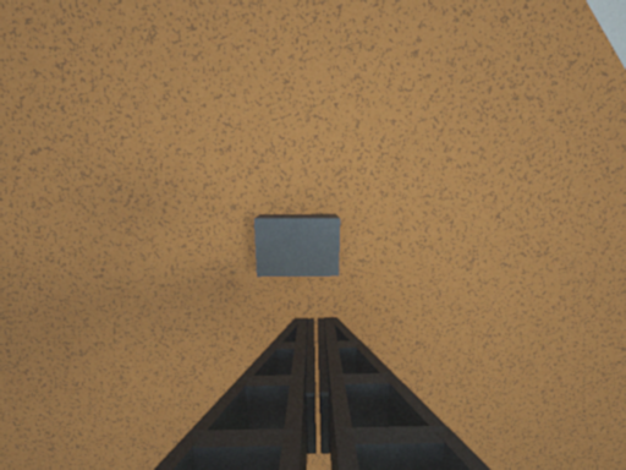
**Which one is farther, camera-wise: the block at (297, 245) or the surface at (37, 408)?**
The surface at (37, 408).

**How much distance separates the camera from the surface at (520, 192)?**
Roughly 0.206 m.

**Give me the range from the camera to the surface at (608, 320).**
Roughly 0.231 m.

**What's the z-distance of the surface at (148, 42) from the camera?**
Roughly 0.178 m.

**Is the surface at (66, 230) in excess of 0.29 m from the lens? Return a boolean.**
False

